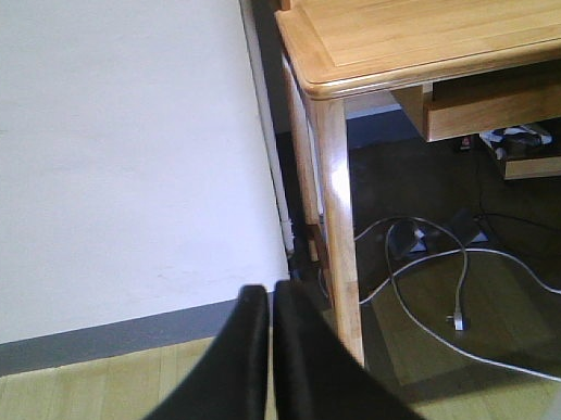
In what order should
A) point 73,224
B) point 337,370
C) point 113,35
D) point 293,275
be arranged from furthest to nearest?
point 293,275 > point 73,224 > point 113,35 > point 337,370

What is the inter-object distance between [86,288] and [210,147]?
0.439m

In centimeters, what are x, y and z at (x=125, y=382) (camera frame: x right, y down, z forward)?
(-34.9, 38.8, 123.1)

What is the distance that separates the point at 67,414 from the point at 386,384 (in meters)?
0.685

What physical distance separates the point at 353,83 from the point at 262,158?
0.416 meters

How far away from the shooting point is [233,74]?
911mm

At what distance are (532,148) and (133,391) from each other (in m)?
1.278

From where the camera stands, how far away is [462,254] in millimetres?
1428

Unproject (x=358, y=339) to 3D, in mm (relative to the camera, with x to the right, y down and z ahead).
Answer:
(133, 221, 937)

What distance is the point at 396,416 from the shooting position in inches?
2.80

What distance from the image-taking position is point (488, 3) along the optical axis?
74.7 cm

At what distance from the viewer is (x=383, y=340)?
1251mm

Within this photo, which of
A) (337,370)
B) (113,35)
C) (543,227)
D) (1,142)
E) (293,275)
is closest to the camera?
(337,370)

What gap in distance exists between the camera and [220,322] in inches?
50.52

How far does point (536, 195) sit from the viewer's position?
1568mm

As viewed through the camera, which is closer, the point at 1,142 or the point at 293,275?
the point at 1,142

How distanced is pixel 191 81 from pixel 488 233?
950mm

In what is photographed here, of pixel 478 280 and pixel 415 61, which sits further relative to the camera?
pixel 478 280

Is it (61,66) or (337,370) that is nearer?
(337,370)

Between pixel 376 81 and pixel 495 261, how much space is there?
0.925m

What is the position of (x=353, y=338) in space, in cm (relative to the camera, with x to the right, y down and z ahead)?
(12.5, 21.8, 93.3)

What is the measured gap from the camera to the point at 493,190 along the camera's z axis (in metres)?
1.613

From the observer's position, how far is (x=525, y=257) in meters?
1.391
